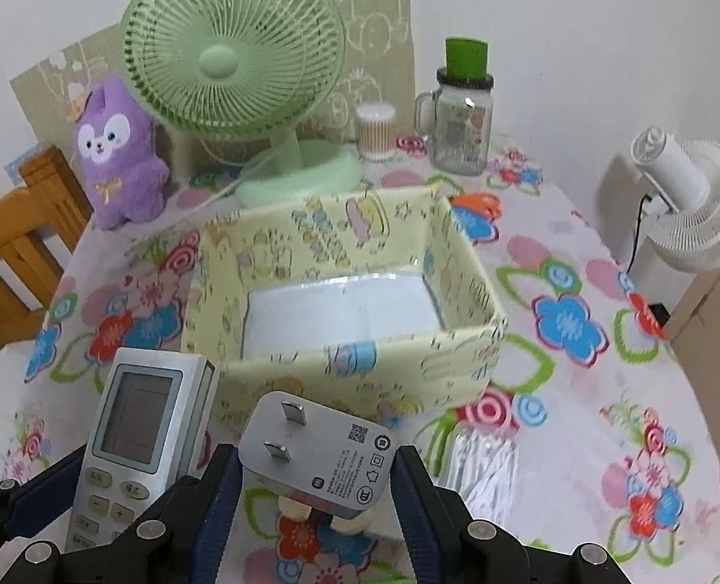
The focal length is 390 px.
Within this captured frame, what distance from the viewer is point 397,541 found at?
0.221m

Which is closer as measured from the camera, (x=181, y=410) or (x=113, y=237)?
(x=181, y=410)

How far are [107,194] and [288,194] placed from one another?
25.7 cm

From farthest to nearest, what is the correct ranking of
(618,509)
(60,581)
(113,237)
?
(113,237)
(618,509)
(60,581)

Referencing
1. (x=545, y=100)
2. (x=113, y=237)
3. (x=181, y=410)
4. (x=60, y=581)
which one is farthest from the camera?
(x=545, y=100)

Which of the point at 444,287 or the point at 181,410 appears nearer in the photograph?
the point at 181,410

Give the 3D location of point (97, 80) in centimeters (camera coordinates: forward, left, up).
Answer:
(41.6, 36.4, 33.5)

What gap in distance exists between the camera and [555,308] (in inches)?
13.75

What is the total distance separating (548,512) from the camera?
0.737ft

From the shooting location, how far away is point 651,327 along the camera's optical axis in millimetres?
332

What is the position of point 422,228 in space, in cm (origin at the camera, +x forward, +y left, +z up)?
(34.1, -5.5, 5.7)

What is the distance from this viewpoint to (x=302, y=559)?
0.699ft

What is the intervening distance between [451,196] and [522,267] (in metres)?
0.140

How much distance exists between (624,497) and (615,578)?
0.829ft

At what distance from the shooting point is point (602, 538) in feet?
0.671

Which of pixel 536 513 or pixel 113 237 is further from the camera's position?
pixel 113 237

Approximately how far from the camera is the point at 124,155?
0.433 metres

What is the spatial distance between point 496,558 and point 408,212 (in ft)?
0.959

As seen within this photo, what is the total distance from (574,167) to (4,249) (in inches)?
44.69

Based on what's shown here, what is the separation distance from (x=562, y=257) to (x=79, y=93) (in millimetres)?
686

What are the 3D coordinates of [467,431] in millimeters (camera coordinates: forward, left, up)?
(258, -79, -97)

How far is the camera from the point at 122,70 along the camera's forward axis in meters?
0.293

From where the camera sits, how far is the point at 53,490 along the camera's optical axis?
9.6 cm
